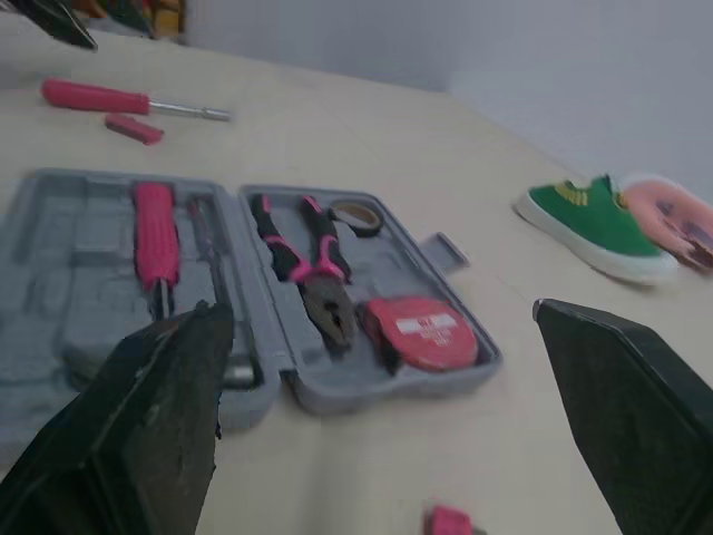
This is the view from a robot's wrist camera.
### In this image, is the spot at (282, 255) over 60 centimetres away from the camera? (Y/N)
N

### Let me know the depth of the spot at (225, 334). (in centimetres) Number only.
9.7

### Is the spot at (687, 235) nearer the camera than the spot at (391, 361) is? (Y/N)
N

